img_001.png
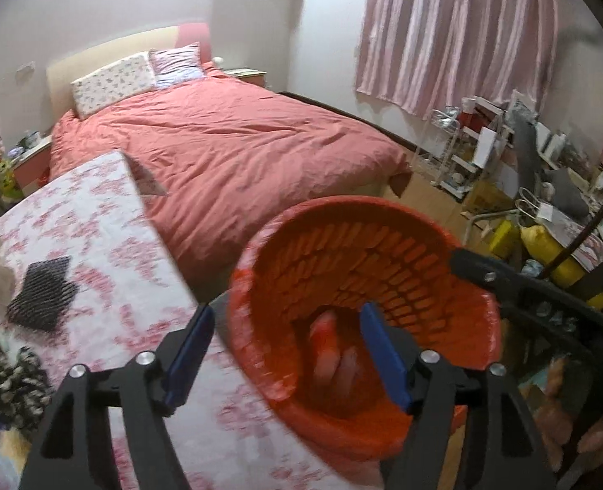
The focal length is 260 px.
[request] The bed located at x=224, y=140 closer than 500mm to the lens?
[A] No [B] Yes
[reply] A
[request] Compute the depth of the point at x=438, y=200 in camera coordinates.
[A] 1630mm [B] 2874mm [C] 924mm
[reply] A
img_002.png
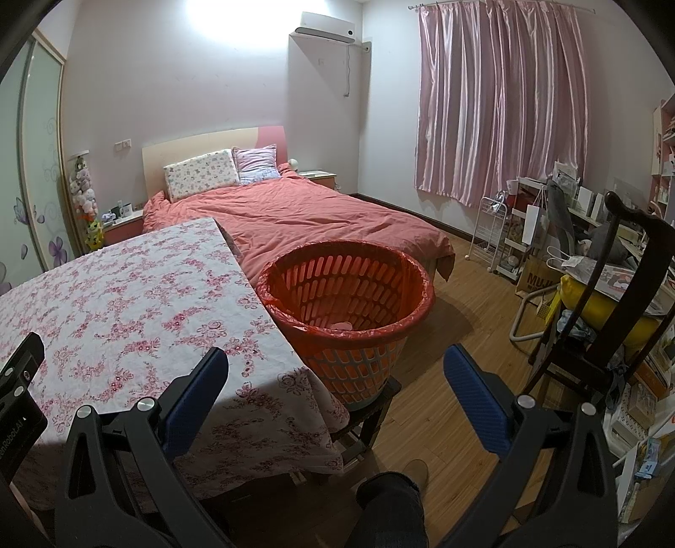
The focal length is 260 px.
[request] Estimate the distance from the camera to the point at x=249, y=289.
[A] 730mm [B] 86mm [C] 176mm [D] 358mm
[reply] D
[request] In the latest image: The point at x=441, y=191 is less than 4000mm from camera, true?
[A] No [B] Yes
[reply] B
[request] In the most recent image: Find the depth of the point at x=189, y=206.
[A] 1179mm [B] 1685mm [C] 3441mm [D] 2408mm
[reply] B
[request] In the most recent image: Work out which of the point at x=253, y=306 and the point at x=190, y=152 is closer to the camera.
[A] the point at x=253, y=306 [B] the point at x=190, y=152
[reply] A
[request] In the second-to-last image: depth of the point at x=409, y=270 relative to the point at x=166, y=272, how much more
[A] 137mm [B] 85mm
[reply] A
